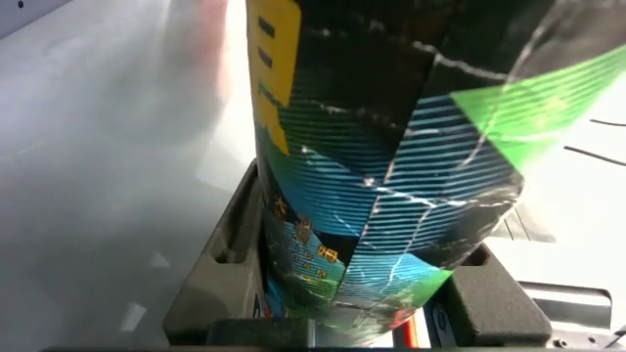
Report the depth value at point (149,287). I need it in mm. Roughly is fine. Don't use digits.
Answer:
one hundred seventy millimetres
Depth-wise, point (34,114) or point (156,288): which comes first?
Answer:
point (156,288)
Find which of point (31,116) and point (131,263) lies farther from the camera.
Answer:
point (31,116)
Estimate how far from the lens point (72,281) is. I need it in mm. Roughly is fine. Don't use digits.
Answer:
one hundred sixty-six millimetres
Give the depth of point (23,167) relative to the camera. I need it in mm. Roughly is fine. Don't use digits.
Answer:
one hundred eighty-eight millimetres
